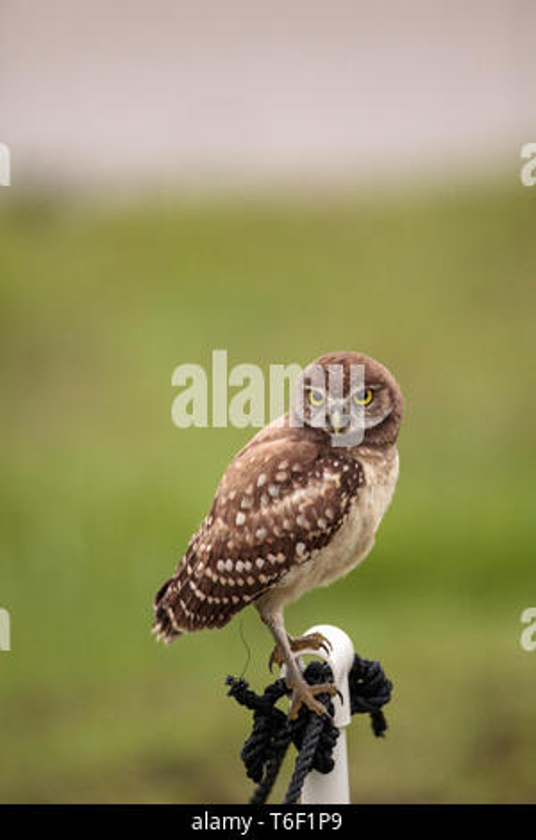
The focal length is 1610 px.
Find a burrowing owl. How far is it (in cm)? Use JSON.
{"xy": [293, 510], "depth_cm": 99.8}
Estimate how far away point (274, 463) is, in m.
0.994
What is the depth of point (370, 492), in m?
1.022
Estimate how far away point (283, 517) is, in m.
0.997
